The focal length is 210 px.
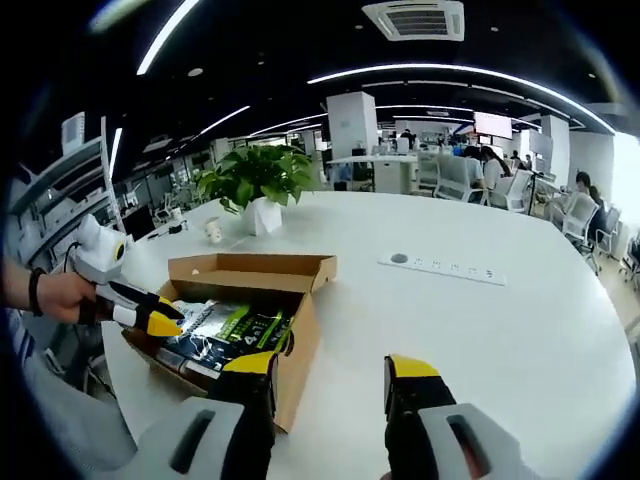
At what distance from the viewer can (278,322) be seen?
253 millimetres

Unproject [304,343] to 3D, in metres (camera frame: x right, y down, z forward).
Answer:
(-0.030, 0.098, 0.228)

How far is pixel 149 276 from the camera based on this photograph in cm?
52.1

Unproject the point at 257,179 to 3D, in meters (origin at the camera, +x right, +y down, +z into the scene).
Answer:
(-0.215, -0.232, 0.568)

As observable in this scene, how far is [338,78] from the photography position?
11.080 ft

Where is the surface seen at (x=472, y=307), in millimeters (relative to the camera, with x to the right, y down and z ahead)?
(242, 84, 294)

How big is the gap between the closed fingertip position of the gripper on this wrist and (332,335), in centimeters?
17.8

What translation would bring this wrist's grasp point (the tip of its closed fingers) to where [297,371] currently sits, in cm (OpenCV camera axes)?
(-4.7, 6.9, 7.8)

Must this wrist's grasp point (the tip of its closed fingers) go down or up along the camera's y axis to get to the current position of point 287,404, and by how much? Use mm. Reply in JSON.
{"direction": "down", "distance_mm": 92}

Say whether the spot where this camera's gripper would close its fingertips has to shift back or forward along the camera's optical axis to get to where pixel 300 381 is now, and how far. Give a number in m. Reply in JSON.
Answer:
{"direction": "forward", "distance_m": 0.085}

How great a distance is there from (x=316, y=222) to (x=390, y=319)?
18.86 inches

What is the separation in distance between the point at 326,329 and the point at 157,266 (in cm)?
68.4

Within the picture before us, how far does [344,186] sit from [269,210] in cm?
361.5

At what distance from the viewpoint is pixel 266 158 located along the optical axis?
0.556m

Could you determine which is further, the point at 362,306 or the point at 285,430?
the point at 362,306

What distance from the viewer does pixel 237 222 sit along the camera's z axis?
848 millimetres

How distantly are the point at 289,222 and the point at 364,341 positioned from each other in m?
0.568

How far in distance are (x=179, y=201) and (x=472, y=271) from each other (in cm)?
573.0

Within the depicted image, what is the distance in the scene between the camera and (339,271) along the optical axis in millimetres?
440

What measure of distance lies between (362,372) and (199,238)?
814mm

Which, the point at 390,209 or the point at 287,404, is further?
the point at 390,209

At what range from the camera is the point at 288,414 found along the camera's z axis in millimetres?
174

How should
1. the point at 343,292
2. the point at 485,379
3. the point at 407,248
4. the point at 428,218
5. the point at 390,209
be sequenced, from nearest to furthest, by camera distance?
the point at 485,379
the point at 343,292
the point at 407,248
the point at 428,218
the point at 390,209

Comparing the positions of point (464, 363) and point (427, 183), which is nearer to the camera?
point (464, 363)

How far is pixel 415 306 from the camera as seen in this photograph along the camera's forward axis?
0.324m

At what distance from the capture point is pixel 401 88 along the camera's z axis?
3897 millimetres

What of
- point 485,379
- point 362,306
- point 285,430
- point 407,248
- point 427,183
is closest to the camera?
point 285,430
